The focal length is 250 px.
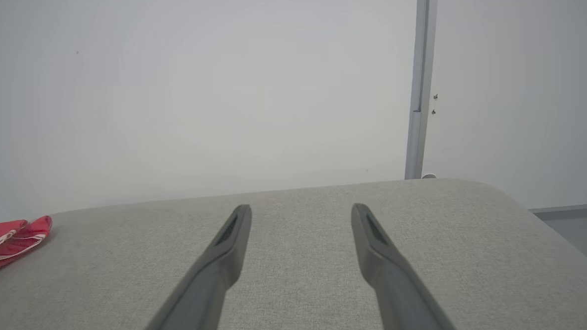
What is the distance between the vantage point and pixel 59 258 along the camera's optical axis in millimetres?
387

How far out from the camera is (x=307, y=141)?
2.171 feet

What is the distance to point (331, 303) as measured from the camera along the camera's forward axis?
0.251 meters

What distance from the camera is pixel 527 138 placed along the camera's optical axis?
2.266 ft

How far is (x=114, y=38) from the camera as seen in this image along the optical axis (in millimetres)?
597

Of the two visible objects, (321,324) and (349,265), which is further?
(349,265)

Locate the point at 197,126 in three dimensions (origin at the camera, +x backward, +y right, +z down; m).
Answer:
(-0.662, -0.253, -0.101)

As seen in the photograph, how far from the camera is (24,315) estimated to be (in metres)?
0.286

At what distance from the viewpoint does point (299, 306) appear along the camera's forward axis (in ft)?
0.827

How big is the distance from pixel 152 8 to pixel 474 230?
75.8 cm

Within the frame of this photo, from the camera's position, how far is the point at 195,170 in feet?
2.329

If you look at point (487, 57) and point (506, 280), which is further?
point (487, 57)

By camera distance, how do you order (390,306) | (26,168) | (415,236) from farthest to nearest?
1. (26,168)
2. (415,236)
3. (390,306)

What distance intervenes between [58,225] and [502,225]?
844mm

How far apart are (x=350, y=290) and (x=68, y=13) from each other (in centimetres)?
83.2

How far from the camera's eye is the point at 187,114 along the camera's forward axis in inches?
25.70

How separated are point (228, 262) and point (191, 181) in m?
0.703

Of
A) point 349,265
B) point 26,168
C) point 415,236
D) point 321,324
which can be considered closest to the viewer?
point 321,324

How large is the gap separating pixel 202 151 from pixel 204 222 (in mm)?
312

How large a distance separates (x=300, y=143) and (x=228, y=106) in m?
0.206

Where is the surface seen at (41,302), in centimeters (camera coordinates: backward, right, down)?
(-30.4, -34.4, 18.5)

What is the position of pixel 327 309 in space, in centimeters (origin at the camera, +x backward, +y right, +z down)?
(-24.4, 3.5, 15.3)
